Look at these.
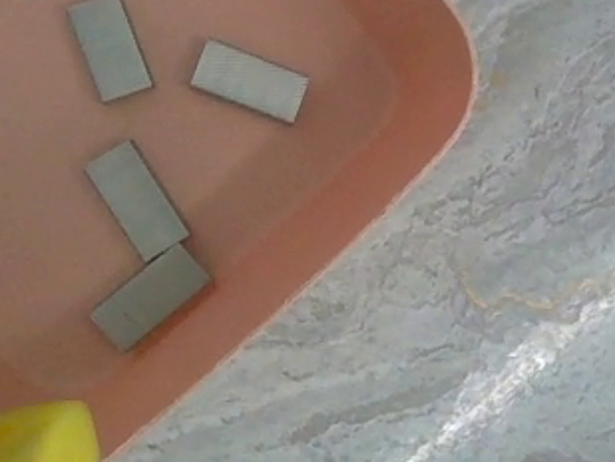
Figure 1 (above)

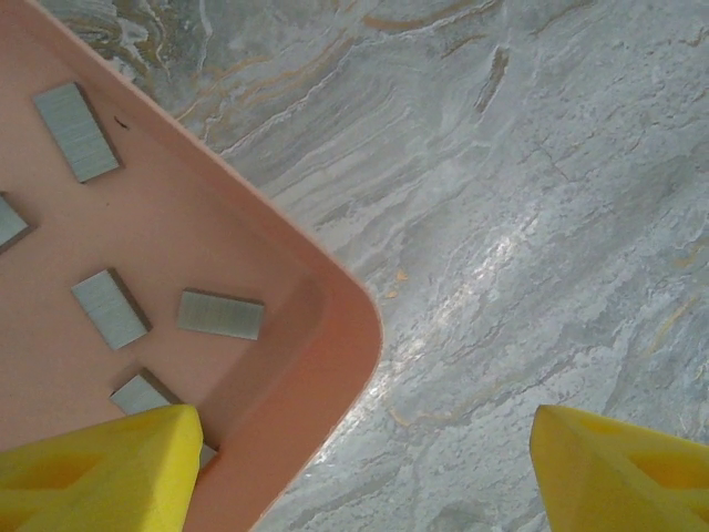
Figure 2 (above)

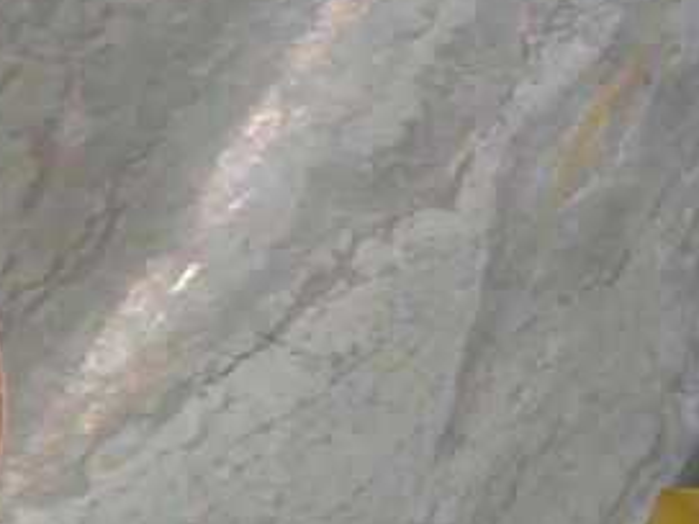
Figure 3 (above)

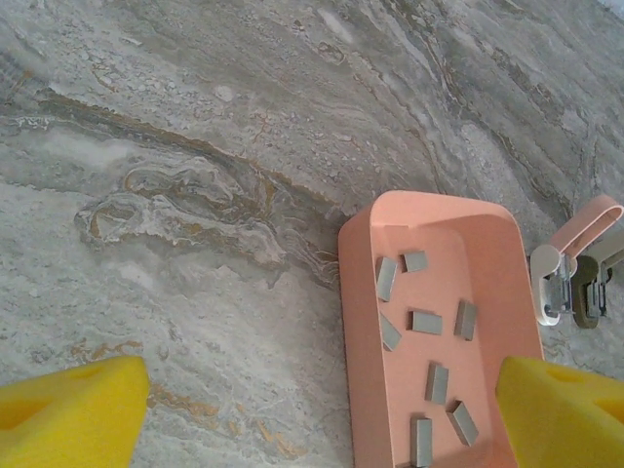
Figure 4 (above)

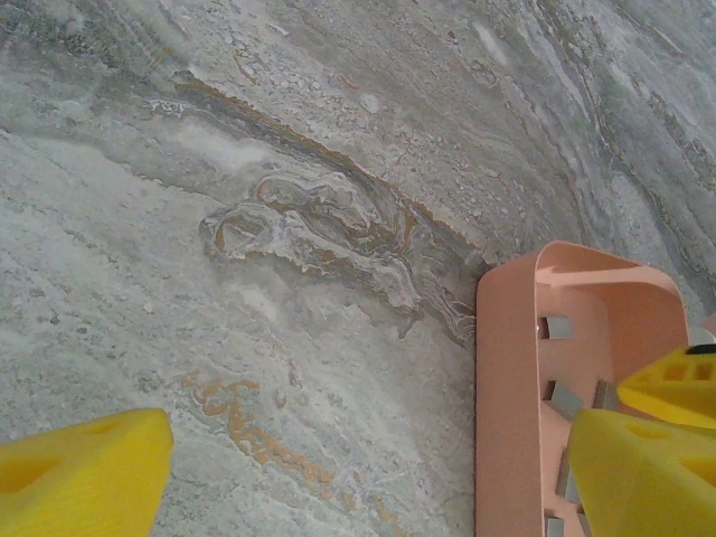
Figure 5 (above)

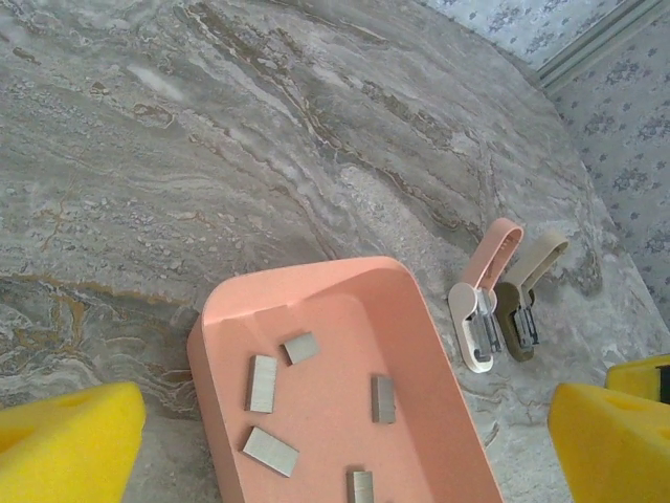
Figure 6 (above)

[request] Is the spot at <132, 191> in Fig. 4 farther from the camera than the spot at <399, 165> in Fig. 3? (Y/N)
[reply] Y
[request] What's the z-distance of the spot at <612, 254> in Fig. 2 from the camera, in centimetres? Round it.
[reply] 18 cm
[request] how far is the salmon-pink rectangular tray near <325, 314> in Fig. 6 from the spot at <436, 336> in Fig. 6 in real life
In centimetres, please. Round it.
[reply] 7 cm
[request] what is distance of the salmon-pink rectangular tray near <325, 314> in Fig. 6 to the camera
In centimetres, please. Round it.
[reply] 25 cm
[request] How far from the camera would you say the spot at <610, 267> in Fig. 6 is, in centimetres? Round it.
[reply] 55 cm
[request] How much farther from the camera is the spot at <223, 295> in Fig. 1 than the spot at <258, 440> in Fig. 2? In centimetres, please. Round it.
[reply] 5 cm
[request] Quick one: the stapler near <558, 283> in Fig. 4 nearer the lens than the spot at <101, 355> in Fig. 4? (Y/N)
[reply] N
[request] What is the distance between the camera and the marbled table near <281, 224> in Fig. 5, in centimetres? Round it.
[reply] 18 cm
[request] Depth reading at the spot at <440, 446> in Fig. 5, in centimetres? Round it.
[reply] 20 cm
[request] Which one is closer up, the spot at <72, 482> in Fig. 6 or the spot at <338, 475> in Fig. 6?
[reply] The spot at <72, 482> in Fig. 6
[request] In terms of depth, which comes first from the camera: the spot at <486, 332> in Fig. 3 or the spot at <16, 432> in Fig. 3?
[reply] The spot at <16, 432> in Fig. 3
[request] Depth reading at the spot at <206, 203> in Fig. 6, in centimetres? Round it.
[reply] 23 cm
